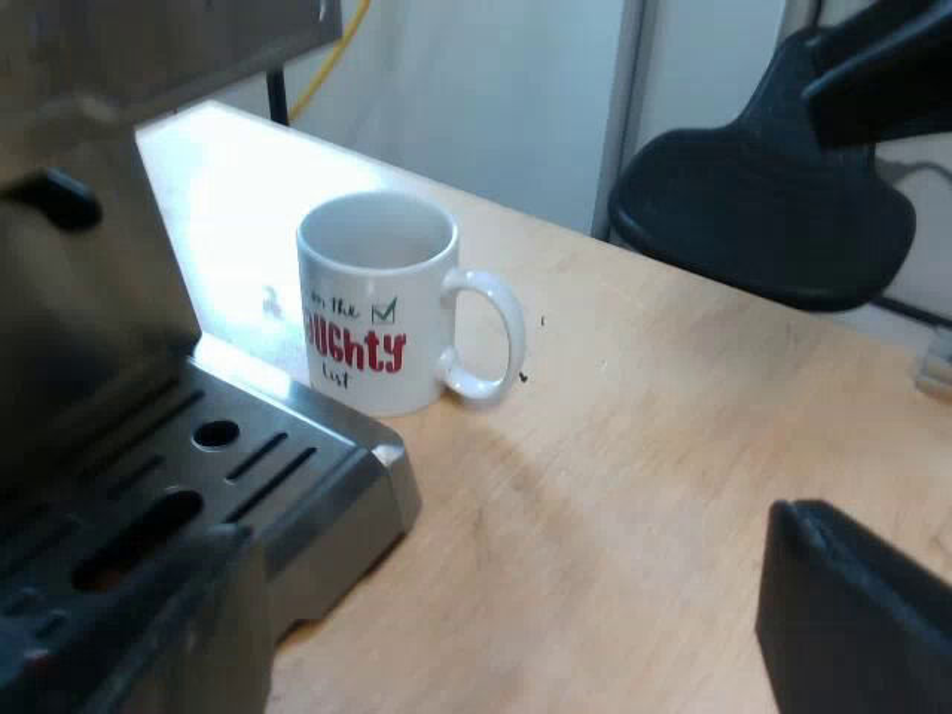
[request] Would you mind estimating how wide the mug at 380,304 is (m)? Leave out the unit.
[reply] 0.10
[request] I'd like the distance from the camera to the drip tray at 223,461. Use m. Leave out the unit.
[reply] 0.37
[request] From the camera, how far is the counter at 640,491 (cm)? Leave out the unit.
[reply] 45
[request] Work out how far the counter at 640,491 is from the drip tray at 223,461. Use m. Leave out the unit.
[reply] 0.20
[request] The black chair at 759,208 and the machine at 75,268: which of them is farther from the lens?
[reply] black chair
